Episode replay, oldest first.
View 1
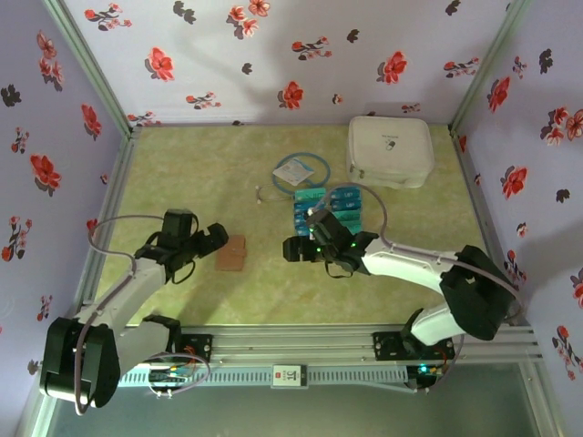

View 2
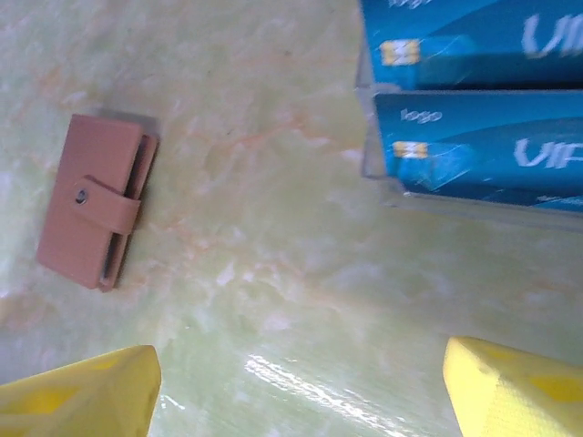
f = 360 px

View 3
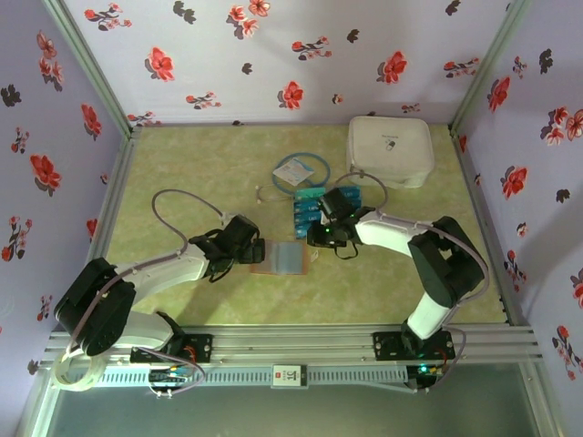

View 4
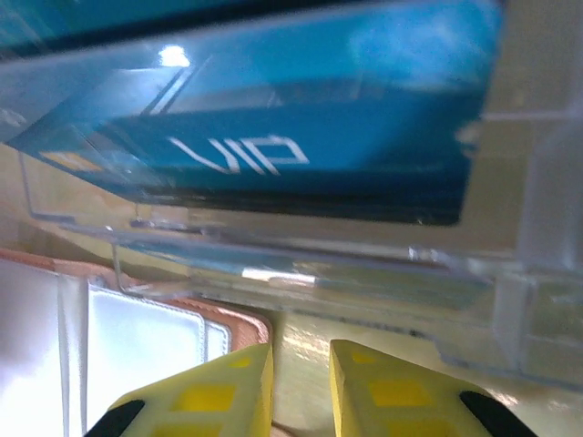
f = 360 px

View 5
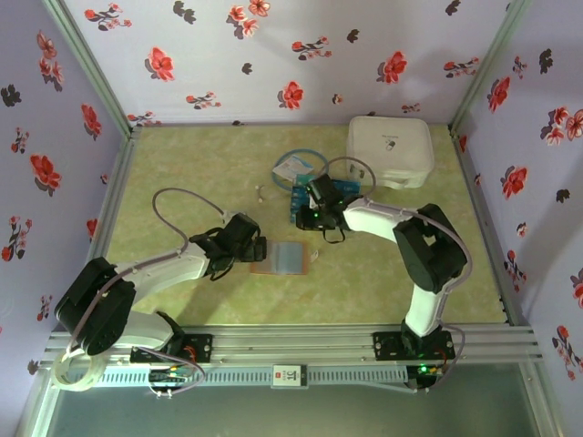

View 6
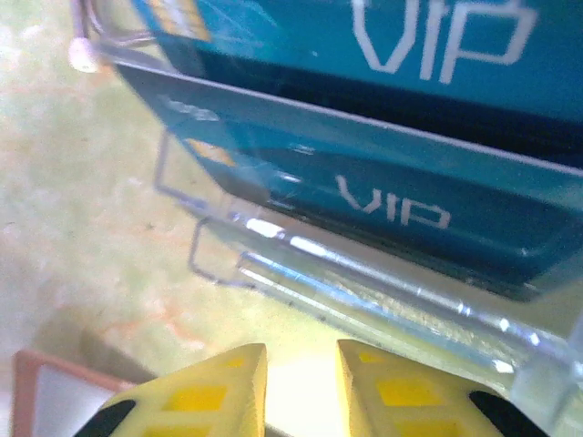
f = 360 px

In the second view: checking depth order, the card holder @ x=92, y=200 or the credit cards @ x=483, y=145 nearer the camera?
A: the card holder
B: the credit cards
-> B
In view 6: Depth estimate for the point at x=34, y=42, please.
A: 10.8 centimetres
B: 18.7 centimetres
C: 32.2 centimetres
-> B
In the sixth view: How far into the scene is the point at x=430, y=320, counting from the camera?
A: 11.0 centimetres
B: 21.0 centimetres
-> A
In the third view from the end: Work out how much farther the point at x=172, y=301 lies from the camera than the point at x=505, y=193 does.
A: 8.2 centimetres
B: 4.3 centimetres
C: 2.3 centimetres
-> B
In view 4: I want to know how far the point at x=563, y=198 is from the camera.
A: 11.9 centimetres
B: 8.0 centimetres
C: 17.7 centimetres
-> B
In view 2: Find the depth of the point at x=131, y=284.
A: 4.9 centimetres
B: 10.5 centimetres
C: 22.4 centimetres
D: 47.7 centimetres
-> C
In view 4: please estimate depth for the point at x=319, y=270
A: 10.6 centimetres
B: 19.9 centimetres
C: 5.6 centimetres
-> A
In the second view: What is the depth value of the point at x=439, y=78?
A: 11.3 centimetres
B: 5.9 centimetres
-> A
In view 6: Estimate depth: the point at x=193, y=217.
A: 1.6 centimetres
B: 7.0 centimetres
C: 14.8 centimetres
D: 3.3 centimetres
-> C
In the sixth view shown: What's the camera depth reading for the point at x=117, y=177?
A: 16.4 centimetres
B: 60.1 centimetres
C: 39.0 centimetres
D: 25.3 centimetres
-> A
